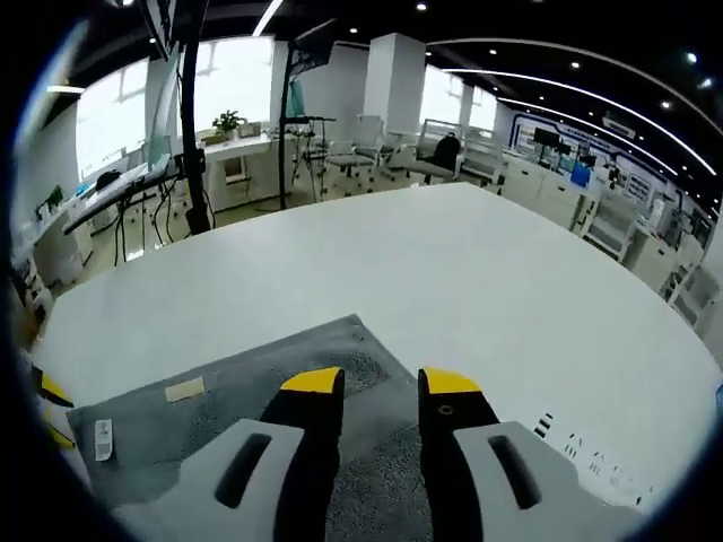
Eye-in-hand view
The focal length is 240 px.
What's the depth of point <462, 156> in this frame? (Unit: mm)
Approximately 2222 mm.

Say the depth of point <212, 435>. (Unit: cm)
Looks like 11 cm.

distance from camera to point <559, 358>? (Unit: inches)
Roughly 7 in from the viewpoint.

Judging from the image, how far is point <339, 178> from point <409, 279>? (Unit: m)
My estimate is 3.14 m.

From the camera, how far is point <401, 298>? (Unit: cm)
The depth is 25 cm.

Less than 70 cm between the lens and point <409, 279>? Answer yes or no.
yes

